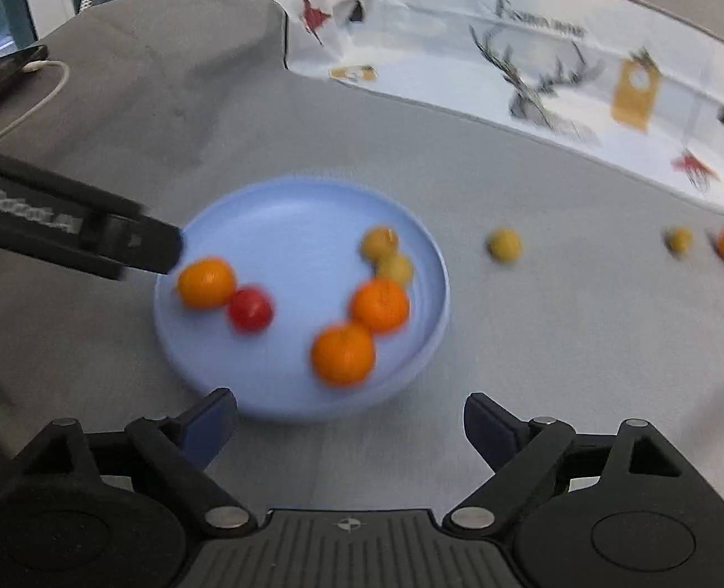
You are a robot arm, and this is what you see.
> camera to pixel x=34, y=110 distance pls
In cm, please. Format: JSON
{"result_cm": 17.6}
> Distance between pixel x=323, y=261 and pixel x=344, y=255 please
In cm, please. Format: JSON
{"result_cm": 1.6}
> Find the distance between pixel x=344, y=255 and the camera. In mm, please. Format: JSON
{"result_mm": 300}
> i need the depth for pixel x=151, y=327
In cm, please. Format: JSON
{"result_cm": 26.1}
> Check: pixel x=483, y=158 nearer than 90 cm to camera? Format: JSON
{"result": true}
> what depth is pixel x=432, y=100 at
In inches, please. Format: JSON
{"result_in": 18.3}
